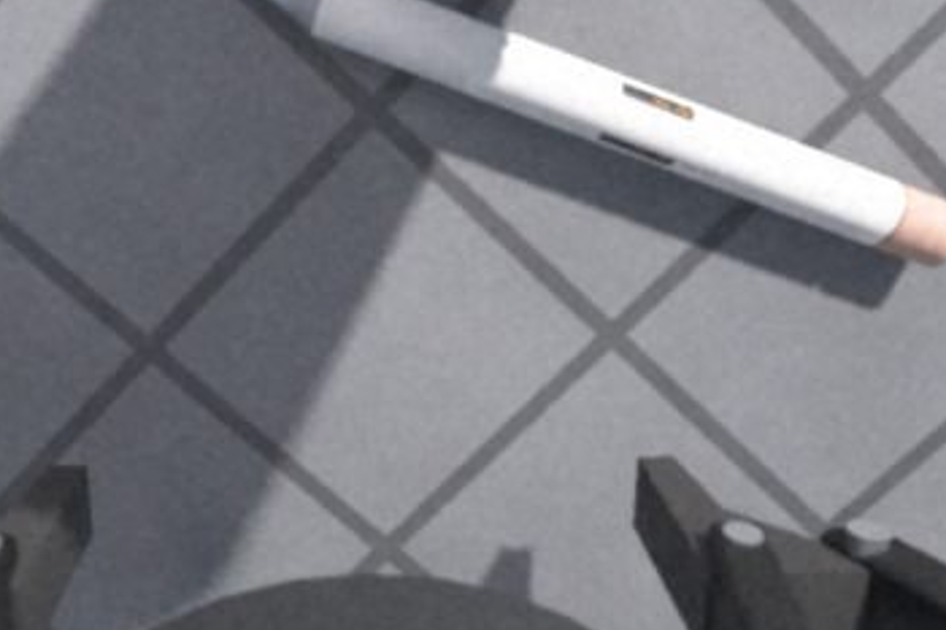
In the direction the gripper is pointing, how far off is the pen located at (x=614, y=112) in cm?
1.5 cm.
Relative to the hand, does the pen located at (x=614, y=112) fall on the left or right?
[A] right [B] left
A
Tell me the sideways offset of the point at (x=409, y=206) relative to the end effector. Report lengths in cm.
0.8 cm right.
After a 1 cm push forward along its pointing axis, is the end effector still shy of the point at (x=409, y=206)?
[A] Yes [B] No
A
